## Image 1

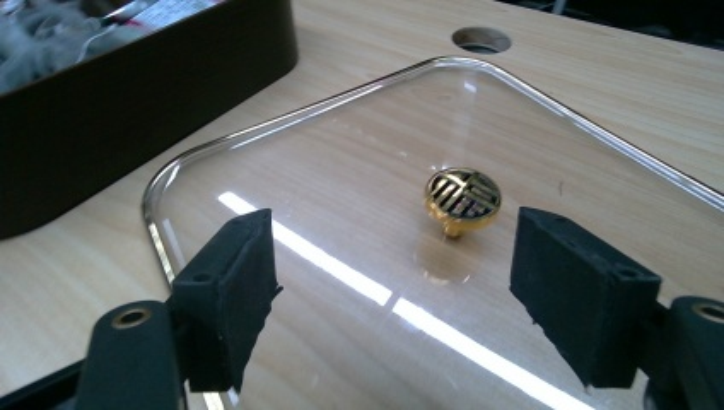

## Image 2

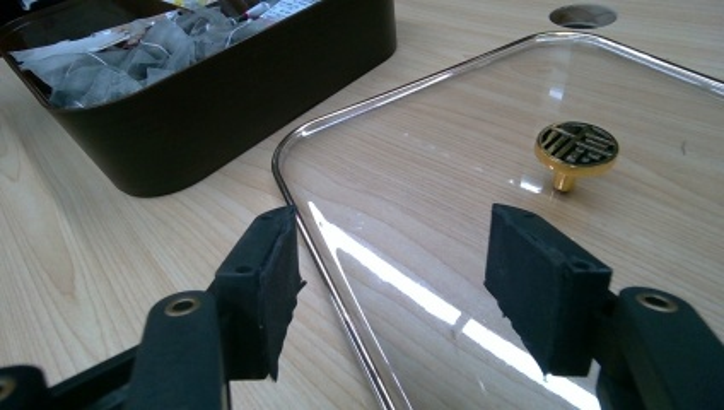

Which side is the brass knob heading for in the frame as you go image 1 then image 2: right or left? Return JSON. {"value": "right"}
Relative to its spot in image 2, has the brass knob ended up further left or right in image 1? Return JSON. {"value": "left"}
